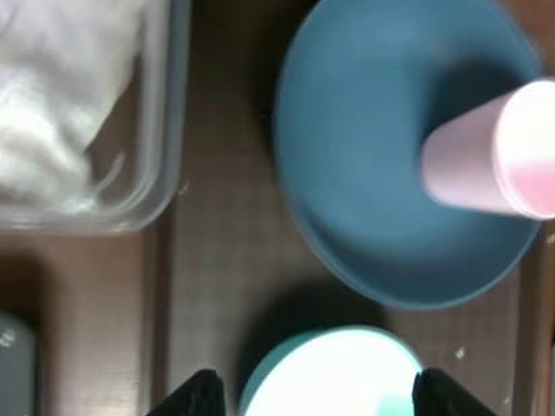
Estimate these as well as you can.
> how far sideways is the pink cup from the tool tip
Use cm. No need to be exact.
11 centimeters to the right.
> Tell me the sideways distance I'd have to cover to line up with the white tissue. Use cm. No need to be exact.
Approximately 13 centimeters to the left.
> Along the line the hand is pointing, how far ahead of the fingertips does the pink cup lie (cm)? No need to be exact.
17 centimeters.
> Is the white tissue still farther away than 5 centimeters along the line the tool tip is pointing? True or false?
True.
